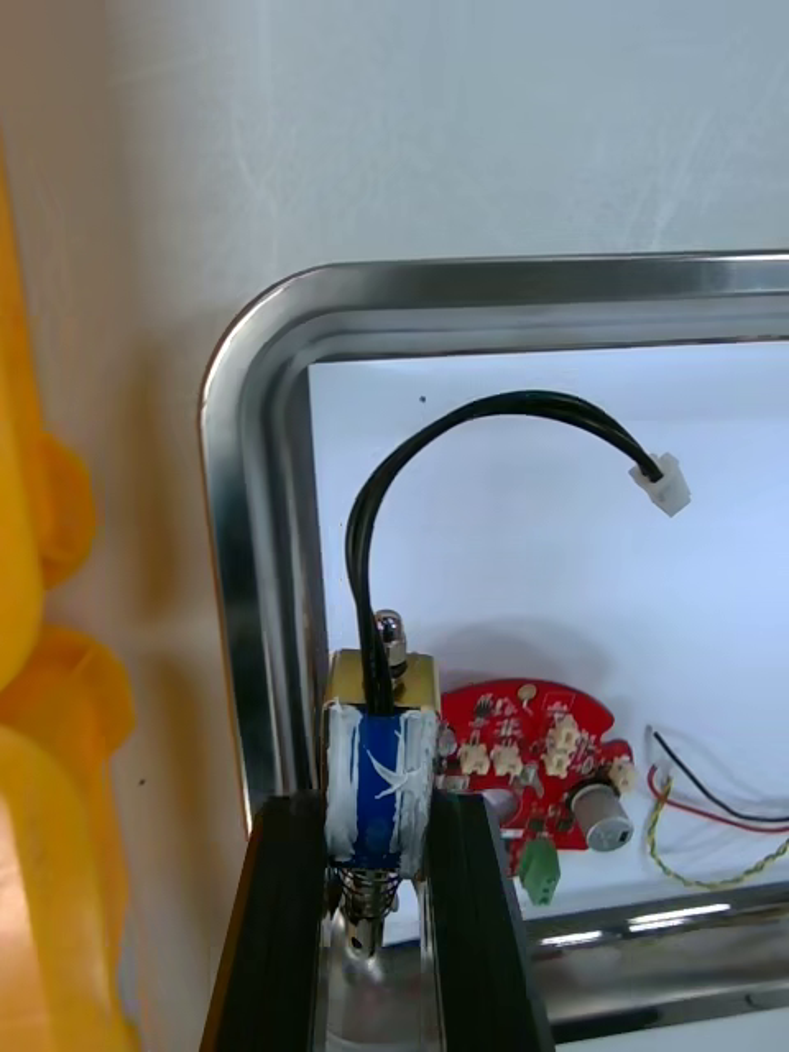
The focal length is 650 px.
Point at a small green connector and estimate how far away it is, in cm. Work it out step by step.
Position in the image: (538, 867)
Opposite edges: (539, 837), (539, 904)
Size in the image = 904 - 837 = 67 px
True size: about 2.2 cm
Depth = focal length * true size / size in the image = 650 * 2.2 / 67 = 21.3 cm
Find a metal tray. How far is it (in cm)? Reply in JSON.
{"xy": [255, 429], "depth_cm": 17.0}
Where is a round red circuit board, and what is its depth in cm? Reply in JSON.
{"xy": [510, 725], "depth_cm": 20.6}
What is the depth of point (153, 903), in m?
0.23
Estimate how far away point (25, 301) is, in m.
0.18
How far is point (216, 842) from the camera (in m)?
0.22
